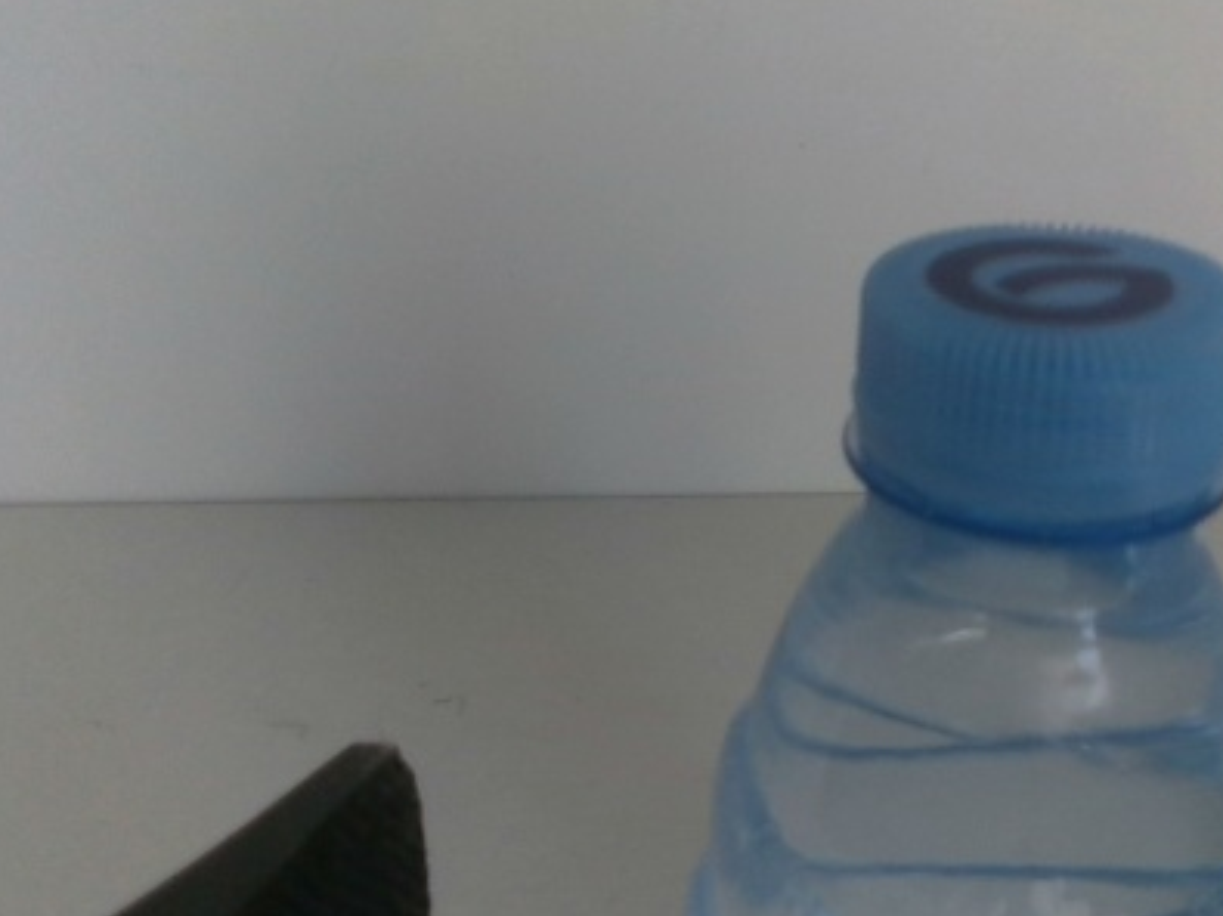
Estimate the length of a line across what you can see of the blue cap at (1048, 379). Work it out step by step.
Actual span ≈ 8.2 cm
Edges: (1032, 535), (1064, 231)
Span in the image = √((1064 − 1032)² + (535 − 231)²) = 306 px
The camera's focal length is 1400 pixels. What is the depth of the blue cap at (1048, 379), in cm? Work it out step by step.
Distance from the camera = focal length × actual span ÷ span in the image = 1400 × 8.2 ÷ 306 = 37.5 cm
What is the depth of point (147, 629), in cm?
32.6
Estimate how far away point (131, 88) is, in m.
0.321
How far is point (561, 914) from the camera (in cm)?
26.2
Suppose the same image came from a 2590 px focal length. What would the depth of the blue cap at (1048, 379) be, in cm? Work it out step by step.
Distance from the camera = focal length × actual span ÷ span in the image = 2590 × 8.2 ÷ 306 = 69.4 cm
